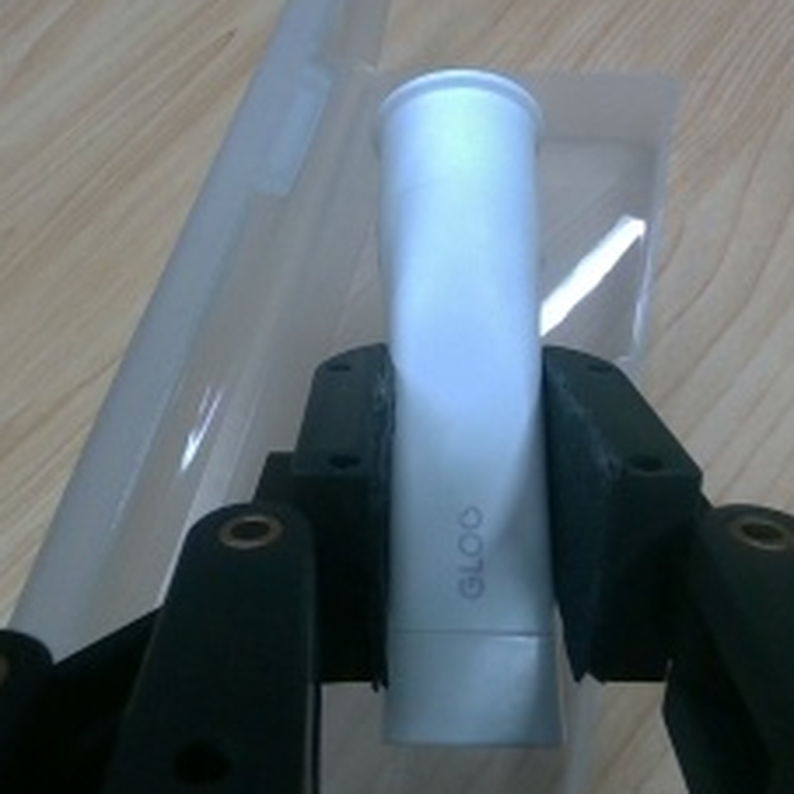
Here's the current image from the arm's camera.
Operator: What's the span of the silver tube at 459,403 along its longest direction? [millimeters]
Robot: 91 millimeters.
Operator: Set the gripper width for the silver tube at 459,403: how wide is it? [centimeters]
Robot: 1.8 centimeters.
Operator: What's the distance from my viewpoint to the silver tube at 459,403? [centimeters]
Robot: 9.4 centimeters.
